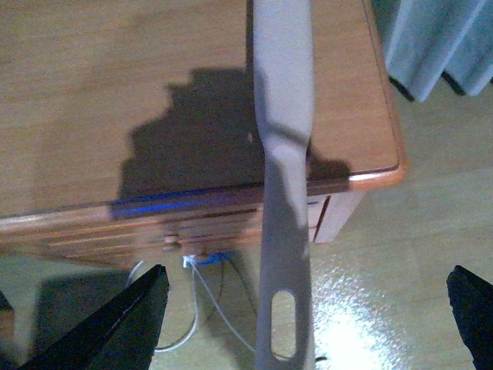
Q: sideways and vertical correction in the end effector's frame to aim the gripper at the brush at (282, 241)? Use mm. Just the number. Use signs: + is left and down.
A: [6, 33]
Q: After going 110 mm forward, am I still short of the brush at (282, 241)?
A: no
